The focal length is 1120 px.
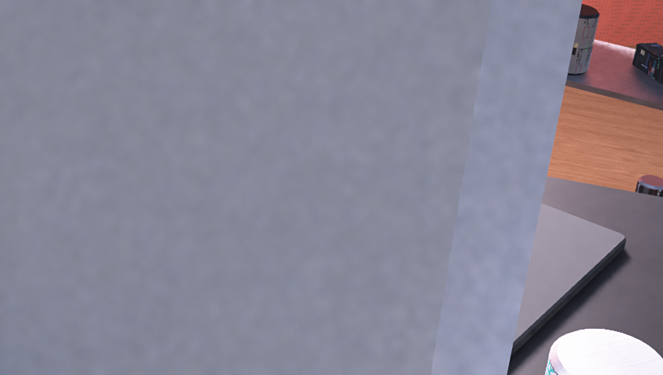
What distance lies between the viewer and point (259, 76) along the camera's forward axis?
0.258 m

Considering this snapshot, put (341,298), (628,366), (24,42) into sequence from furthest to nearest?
1. (628,366)
2. (341,298)
3. (24,42)

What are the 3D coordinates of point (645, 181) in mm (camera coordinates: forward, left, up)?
(2008, -565, 11)

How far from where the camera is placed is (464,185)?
38.3 cm

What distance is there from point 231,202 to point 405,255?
0.085 m

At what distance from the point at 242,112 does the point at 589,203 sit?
886 millimetres

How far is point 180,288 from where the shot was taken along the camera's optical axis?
0.266 meters

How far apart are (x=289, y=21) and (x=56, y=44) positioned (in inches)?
2.51

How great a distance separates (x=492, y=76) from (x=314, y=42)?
0.126 metres

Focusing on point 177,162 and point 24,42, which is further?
point 177,162

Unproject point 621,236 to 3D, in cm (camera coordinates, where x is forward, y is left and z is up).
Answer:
(102.1, -26.5, -4.5)

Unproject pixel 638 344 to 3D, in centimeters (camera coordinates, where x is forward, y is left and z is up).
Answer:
(69.2, -19.0, -9.8)

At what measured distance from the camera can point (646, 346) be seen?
69.1 cm

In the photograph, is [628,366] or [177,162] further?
[628,366]

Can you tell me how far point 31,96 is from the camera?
0.698 feet

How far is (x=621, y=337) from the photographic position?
2.290 feet

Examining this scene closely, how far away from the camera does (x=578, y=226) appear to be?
1.031 m

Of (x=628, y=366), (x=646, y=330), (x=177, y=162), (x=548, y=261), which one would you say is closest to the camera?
(x=177, y=162)

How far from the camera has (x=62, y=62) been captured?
21.5cm

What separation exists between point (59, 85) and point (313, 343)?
0.129 meters

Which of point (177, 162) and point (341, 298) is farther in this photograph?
point (341, 298)

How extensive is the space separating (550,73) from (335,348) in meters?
0.218

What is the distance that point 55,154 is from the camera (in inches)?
8.76
